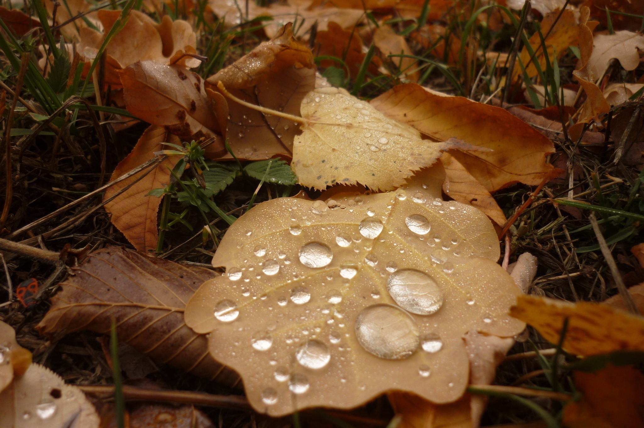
1. For this image, is the thin brown stick at 613,267 less than 26 centimetres away from the camera? Answer yes or no.
Yes
2. Compared with the spot at 223,319, is the spot at 47,200 farther from the camera? Answer yes or no.
Yes
3. Depth order question: does the spot at 112,322 come after the spot at 253,142 going away from the camera? Answer yes or no.
No
